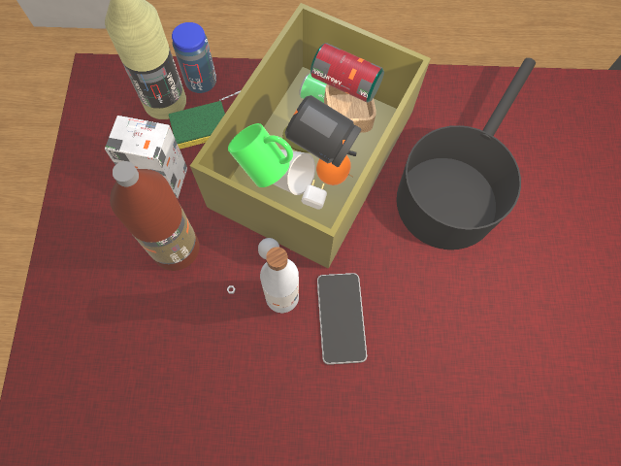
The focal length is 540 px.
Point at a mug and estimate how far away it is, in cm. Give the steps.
Pixel: (260, 154)
Endpoints: (244, 130), (282, 176)
Apparent size = √((282 − 244)² + (176 − 130)²) = 60 px
True size ≈ 10.7 cm
Depth = focal length × true size ÷ apparent size = 540 × 10.7 ÷ 60 = 96.3 cm
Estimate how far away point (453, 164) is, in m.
1.065
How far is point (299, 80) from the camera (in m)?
1.129
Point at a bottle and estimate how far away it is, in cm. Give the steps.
Pixel: (153, 216)
Endpoints: (131, 233), (174, 196)
Apparent size = √((174 − 131)² + (233 − 196)²) = 57 px
True size ≈ 8.6 cm
Depth = focal length × true size ÷ apparent size = 540 × 8.6 ÷ 57 = 81.5 cm
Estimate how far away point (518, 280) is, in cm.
98.8
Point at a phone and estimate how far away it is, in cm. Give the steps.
Pixel: (342, 318)
Endpoints: (338, 273), (345, 363)
Apparent size = √((345 − 338)² + (363 − 273)²) = 90 px
True size ≈ 15.9 cm
Depth = focal length × true size ÷ apparent size = 540 × 15.9 ÷ 90 = 95.4 cm
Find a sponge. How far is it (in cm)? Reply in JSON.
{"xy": [195, 123], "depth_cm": 106.2}
